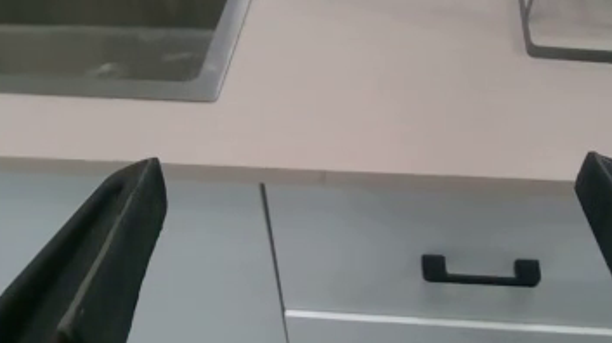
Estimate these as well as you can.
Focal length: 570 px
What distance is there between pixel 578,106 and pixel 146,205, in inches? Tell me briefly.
It comes to 15.0 in.

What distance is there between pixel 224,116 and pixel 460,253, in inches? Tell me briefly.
It comes to 8.9 in.

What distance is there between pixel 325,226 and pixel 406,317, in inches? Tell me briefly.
It comes to 7.3 in.

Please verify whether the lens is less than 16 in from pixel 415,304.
No.

